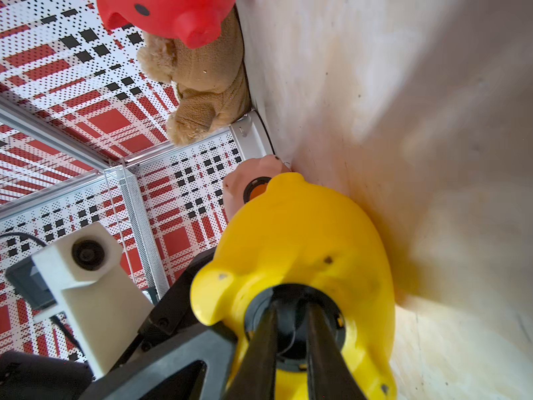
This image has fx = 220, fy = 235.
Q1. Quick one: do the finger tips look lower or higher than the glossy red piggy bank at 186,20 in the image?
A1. lower

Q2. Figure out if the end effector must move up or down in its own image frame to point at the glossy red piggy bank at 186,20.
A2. up

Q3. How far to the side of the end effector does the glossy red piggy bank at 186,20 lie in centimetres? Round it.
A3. left 7

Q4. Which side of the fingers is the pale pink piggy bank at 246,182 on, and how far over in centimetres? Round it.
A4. left 5

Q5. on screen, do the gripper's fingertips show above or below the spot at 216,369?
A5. above

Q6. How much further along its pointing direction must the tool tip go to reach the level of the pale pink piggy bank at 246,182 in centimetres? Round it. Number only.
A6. 18

